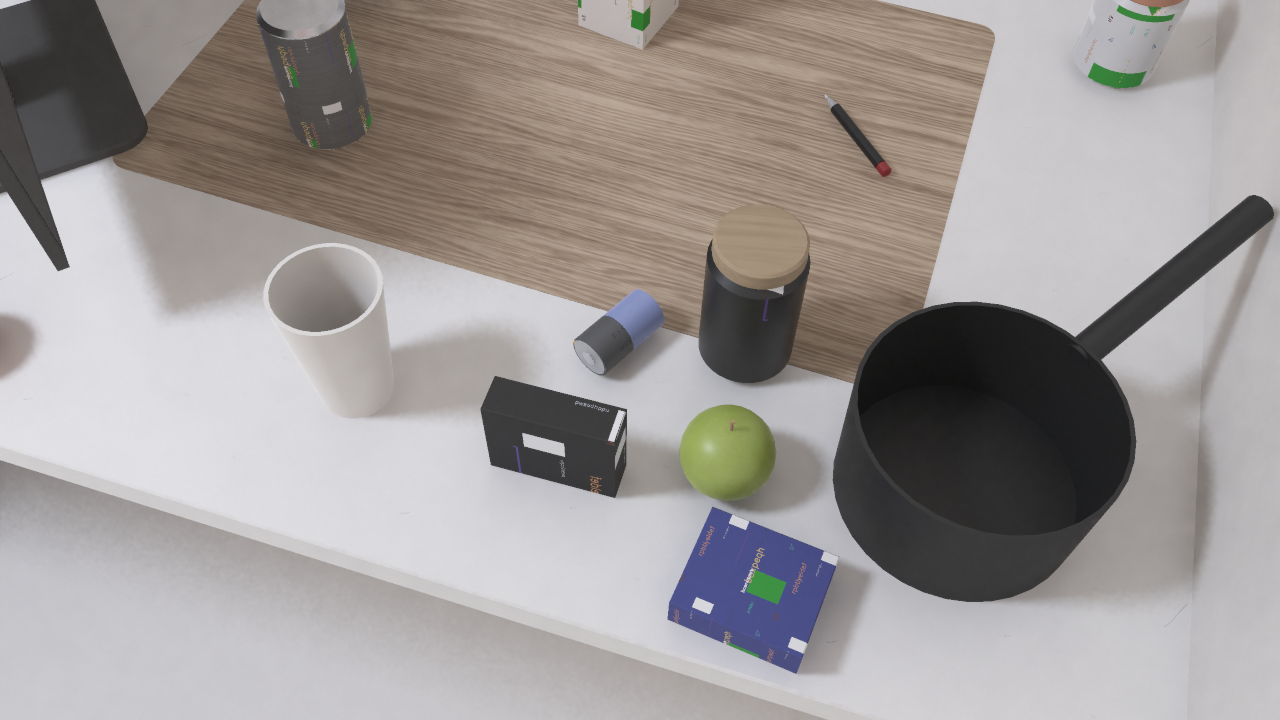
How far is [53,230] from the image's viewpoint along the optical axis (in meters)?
0.769

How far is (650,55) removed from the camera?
3.318 feet

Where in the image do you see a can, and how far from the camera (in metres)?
(316, 70), 0.867 metres

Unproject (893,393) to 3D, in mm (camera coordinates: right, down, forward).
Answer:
(179, 24, 807)

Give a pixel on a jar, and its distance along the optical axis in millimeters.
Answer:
(753, 292), 728 millimeters

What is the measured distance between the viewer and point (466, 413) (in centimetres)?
79.8

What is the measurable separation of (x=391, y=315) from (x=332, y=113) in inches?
7.20

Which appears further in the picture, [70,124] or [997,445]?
[70,124]

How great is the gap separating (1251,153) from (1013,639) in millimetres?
419

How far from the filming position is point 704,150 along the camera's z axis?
94.6 centimetres

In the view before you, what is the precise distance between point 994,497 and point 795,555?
15.3 centimetres

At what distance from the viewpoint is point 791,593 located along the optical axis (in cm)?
69.5

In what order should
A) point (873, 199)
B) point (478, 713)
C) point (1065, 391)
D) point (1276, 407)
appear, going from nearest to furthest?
point (1276, 407) < point (1065, 391) < point (873, 199) < point (478, 713)

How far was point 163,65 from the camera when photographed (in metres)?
0.995

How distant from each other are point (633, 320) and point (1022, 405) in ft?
0.912

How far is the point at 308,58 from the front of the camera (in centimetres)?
85.6

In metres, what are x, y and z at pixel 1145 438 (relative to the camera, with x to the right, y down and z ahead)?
(0.352, 0.055, 0.795)

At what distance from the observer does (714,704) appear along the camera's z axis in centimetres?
143.0

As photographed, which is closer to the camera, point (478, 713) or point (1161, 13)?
point (1161, 13)
